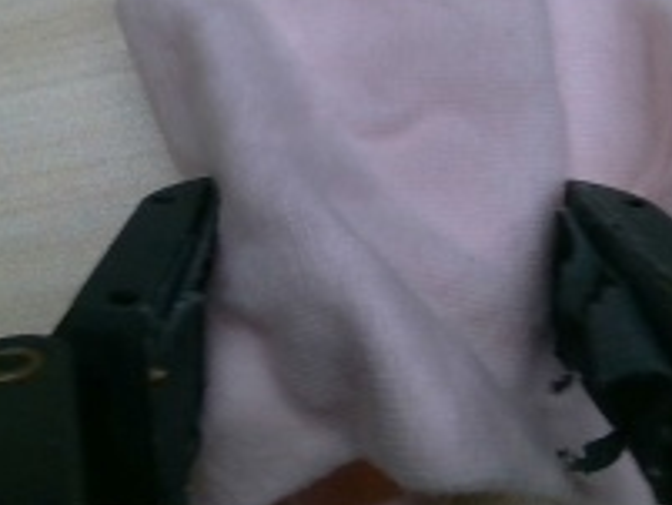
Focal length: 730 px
Looking through the camera, the spot at (41, 252) is about 11 cm away.
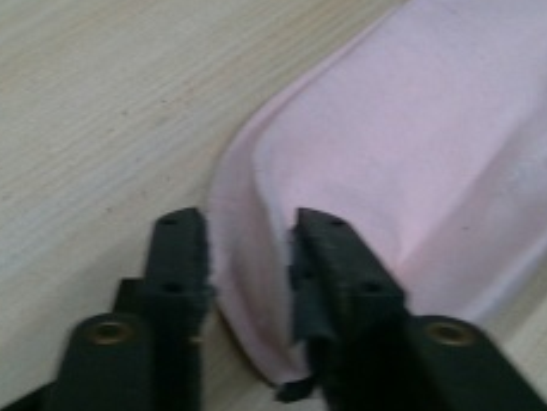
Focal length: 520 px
Looking through the camera, the spot at (302, 285) is about 9 cm away.
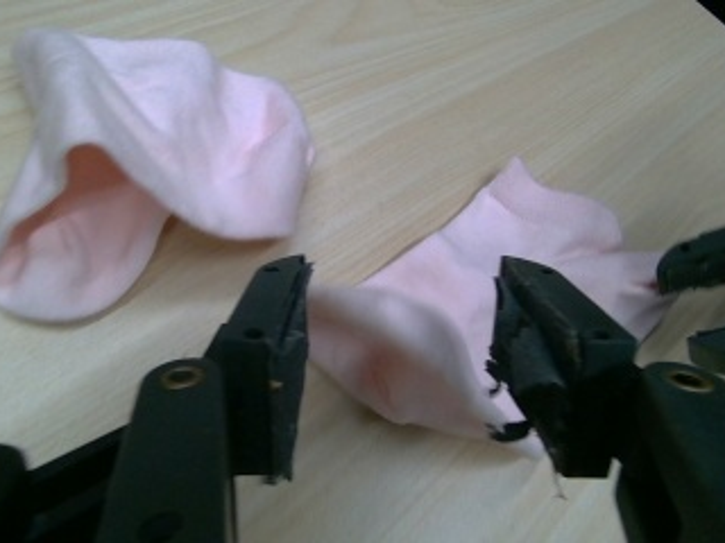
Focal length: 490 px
Looking through the camera, the spot at (567, 403) is about 8 cm away.
